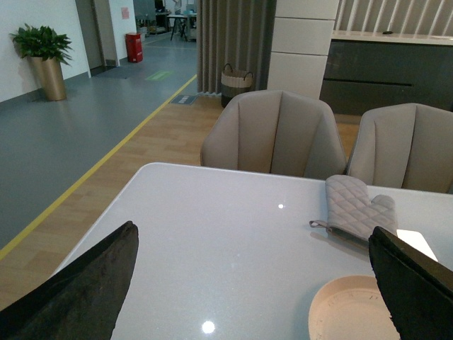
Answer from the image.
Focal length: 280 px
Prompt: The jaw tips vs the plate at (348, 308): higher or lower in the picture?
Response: Higher.

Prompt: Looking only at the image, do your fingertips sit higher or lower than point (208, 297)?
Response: Higher.

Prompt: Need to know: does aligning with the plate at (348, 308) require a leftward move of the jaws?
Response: No.

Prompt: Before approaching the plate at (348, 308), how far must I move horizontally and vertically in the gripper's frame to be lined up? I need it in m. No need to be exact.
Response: Right by 0.18 m, down by 0.33 m.

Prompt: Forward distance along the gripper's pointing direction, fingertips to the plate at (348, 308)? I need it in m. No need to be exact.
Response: 0.20 m.

